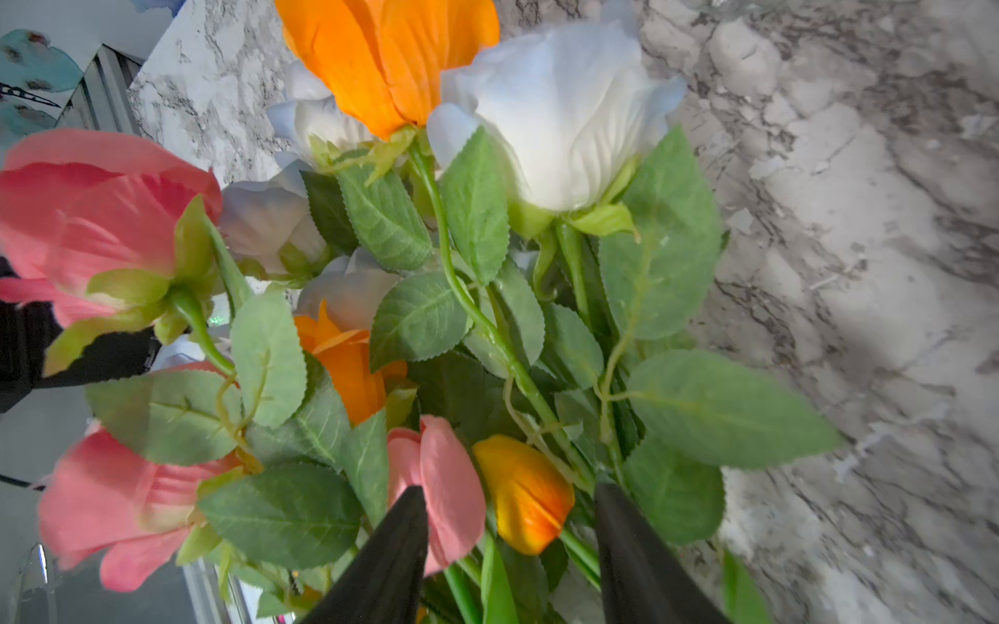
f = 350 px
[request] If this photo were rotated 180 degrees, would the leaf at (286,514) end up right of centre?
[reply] yes
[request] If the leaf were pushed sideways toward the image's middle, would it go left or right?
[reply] right
